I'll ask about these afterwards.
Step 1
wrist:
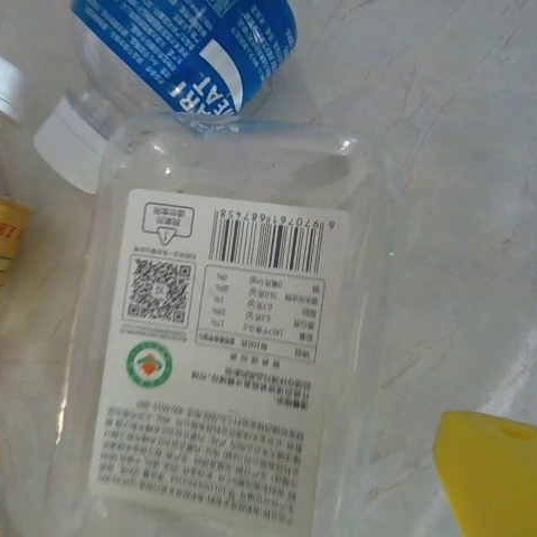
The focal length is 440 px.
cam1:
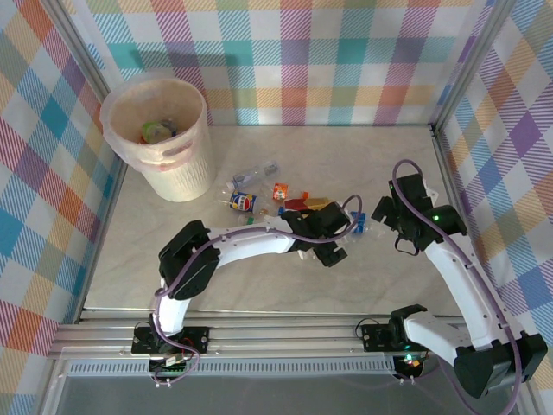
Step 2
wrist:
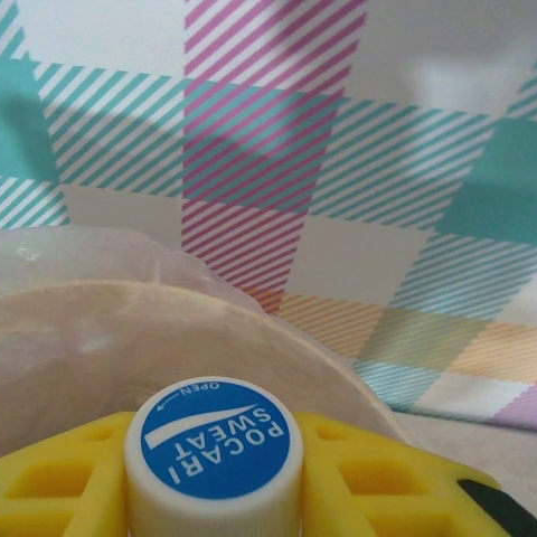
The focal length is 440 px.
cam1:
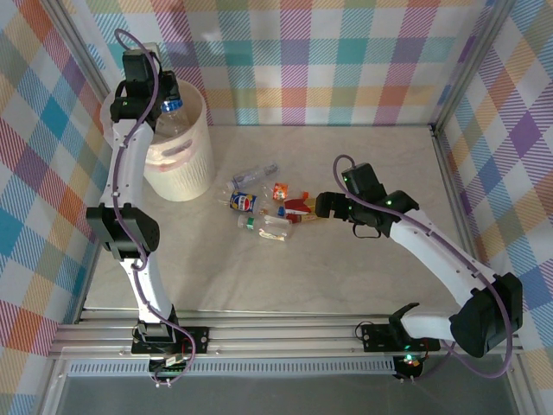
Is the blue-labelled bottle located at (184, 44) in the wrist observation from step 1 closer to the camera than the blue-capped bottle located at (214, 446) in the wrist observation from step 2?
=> no
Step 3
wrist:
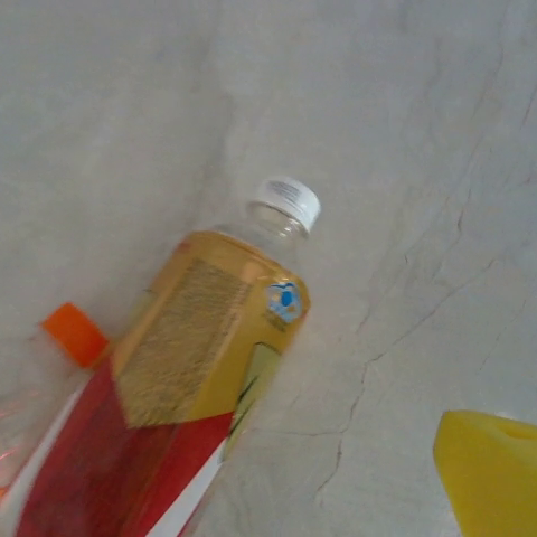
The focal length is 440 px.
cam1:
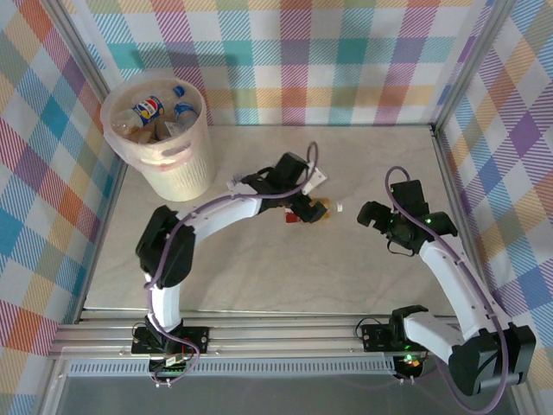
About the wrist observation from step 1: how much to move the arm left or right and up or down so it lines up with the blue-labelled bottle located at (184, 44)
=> left by 0.8 cm and up by 7.6 cm
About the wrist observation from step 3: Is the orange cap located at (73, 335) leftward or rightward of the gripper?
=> left
